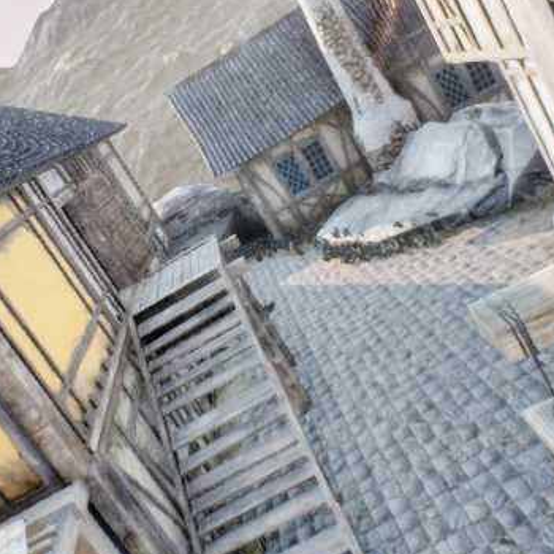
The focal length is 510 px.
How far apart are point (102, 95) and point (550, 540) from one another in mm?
77166

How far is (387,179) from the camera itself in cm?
1491

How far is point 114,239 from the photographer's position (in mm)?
9515

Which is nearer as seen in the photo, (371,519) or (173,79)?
(371,519)

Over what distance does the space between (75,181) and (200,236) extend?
26.6 ft

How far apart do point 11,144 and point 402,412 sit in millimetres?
7226

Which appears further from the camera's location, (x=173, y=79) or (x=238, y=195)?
(x=173, y=79)

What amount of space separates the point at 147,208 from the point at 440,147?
27.2 ft

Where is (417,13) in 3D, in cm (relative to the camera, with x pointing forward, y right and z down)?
(1404, 388, -740)

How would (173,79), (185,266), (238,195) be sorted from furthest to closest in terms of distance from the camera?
(173,79) → (238,195) → (185,266)

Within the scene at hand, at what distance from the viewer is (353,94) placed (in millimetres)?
14235

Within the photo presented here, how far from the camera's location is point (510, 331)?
8.48 feet

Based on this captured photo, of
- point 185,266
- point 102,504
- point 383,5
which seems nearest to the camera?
point 102,504

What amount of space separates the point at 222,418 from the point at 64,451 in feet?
7.98

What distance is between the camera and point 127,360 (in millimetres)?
7552

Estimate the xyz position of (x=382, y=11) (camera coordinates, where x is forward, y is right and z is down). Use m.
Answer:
(14.57, 3.08, -7.81)

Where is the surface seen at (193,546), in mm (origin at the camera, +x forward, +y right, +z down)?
(6527, -1049, 3145)

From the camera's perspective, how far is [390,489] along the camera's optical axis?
7394mm

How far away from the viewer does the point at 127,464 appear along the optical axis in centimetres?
605

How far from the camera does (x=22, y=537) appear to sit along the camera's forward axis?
14.9 feet

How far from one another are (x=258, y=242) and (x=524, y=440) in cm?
1089

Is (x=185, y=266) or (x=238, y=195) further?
(x=238, y=195)

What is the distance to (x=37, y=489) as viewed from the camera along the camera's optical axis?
16.8ft
